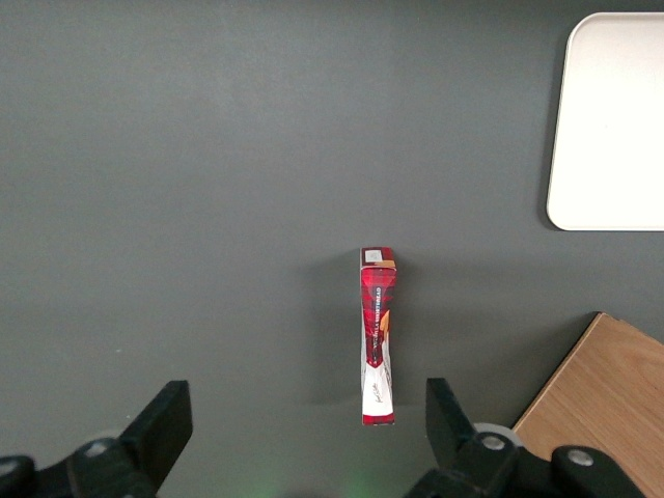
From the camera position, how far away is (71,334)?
59.4 cm

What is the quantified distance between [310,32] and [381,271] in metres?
0.308

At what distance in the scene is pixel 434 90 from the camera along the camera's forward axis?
51.2 centimetres

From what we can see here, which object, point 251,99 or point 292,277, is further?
point 292,277

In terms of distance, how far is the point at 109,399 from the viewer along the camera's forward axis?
2.037 ft

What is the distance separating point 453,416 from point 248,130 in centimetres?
48.0

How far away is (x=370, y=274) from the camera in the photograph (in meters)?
0.466

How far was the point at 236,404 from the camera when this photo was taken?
62.3 centimetres

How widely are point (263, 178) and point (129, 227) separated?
20.0 centimetres

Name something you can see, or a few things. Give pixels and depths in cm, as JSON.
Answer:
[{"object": "red cookie box", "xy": [378, 338], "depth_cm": 47.2}, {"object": "tray", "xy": [612, 123], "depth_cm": 51.8}]

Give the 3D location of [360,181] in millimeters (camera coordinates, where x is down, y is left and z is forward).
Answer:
(-98, -34, 539)

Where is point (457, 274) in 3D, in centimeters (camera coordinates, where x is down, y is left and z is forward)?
(2.8, -17.3, 57.0)

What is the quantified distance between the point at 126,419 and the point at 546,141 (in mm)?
738

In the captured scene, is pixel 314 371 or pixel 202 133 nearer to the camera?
pixel 202 133

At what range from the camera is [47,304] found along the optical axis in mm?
583

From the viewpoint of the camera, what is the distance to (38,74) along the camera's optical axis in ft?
1.667

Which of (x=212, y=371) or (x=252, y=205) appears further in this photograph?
(x=212, y=371)

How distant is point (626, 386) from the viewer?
0.485 metres
